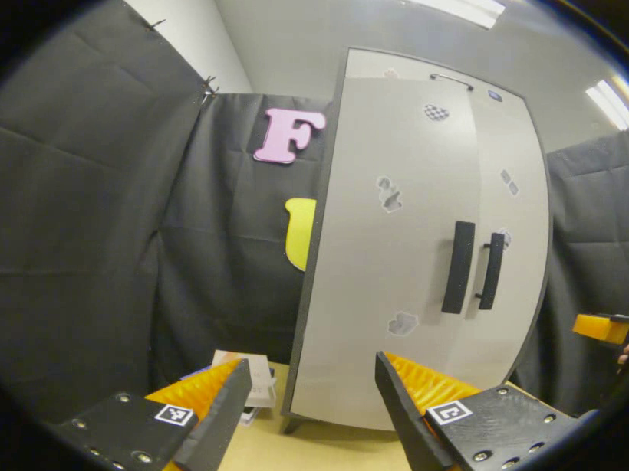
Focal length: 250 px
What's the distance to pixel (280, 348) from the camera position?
~89.7 centimeters.
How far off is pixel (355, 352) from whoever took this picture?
~36.7 centimeters.
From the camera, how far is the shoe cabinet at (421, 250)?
~36.4 centimeters.
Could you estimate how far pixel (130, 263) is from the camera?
~67.8 centimeters.
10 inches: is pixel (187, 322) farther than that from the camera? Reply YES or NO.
YES.
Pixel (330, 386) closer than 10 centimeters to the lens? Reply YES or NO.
NO.
